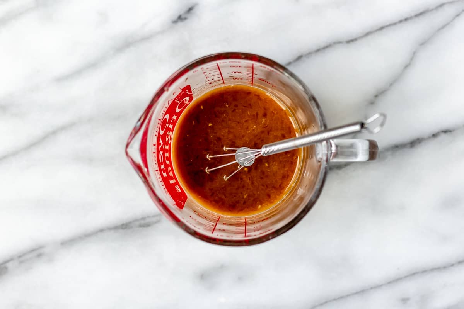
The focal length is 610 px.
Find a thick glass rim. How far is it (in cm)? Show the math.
Position in the image: (166, 87)
Edges: (176, 72), (284, 232)
Span in pixels = sqrt((284 - 176)^2 + (232 - 72)^2) = 193 px
Actual span ≈ 11.9 cm
Distance from the camera = focal length * actual span / span in pixels = 610 * 11.9 / 193 = 37.6 cm
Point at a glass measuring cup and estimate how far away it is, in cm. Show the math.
Position in the image: (211, 78)
Edges: (127, 141), (374, 158)
Span in pixels = sqrt((374 - 127)^2 + (158 - 141)^2) = 248 px
Actual span ≈ 16.0 cm
Distance from the camera = focal length * actual span / span in pixels = 610 * 16.0 / 248 = 39.4 cm
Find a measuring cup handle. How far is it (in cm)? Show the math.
Position in the image: (353, 150)
Edges: (330, 150), (378, 150)
Span in pixels = 378 - 330 = 48 px
Actual span ≈ 3.1 cm
Distance from the camera = focal length * actual span / span in pixels = 610 * 3.1 / 48 = 39.4 cm
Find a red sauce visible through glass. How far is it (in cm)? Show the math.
Position in the image: (233, 131)
Edges: (225, 86), (241, 215)
Span in pixels = sqrt((241 - 225)^2 + (215 - 86)^2) = 130 px
Actual span ≈ 8.9 cm
Distance from the camera = focal length * actual span / span in pixels = 610 * 8.9 / 130 = 41.8 cm
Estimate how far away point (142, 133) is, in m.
0.384
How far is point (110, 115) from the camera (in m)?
0.451
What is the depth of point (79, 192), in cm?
45.8
